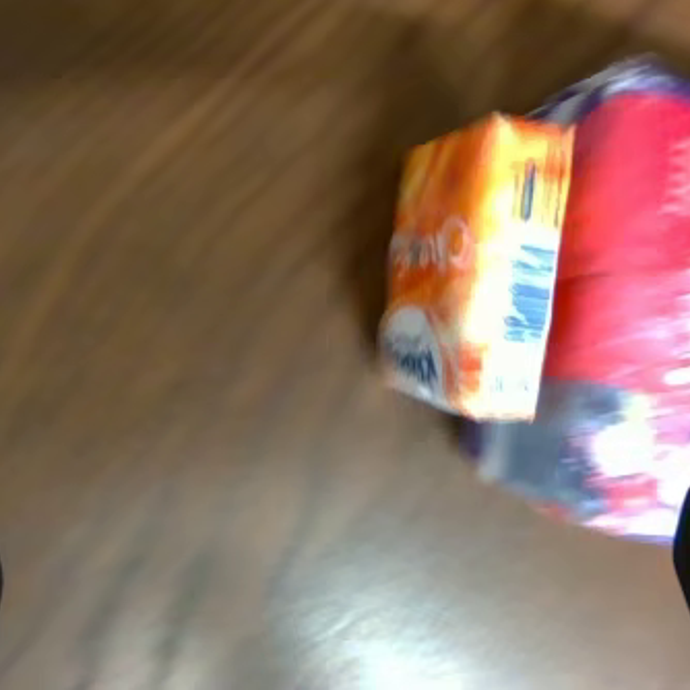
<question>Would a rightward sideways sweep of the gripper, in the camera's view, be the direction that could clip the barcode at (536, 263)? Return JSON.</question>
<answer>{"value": "yes"}</answer>
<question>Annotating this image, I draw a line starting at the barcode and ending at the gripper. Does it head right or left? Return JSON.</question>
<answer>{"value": "left"}</answer>
